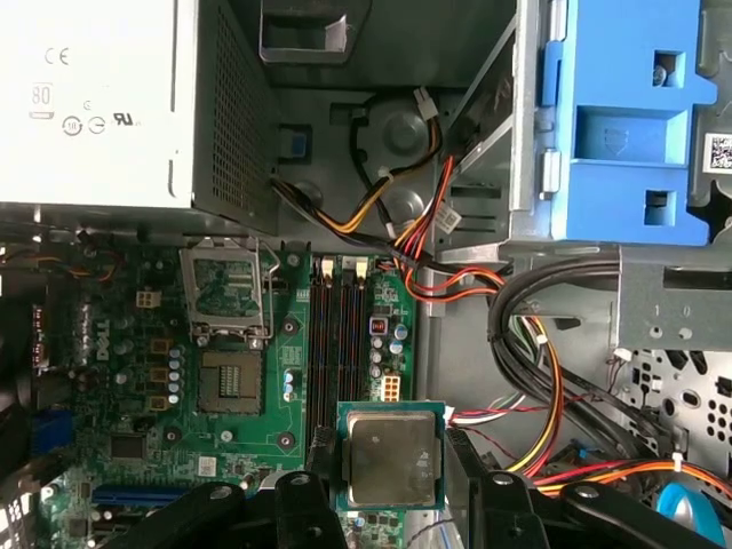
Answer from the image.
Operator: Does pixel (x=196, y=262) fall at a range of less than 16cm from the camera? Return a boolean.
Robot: false
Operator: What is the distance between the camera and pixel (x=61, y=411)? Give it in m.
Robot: 0.289m
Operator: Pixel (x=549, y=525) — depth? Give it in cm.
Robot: 9.8cm
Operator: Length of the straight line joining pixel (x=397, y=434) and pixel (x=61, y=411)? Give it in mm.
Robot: 251mm
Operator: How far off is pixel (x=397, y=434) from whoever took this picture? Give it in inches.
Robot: 6.0in
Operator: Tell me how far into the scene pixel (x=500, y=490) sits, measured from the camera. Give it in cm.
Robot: 9.6cm
